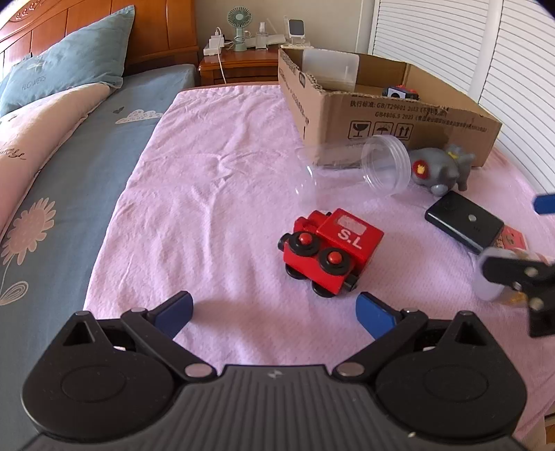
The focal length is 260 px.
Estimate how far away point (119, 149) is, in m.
0.422
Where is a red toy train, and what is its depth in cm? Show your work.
Position in the image: (328, 249)
Endpoints: (293, 231), (363, 270)
Apparent size = √((363 - 293)² + (270 - 231)²) = 80 px
Physical size ≈ 4.7 cm
Distance = focal length × physical size / apparent size = 260 × 4.7 / 80 = 15.3 cm
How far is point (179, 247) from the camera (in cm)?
17.8
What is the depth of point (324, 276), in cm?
13.9
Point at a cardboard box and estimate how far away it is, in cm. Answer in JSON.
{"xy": [446, 116], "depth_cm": 19.7}
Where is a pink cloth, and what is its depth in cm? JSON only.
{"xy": [207, 204], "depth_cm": 20.5}
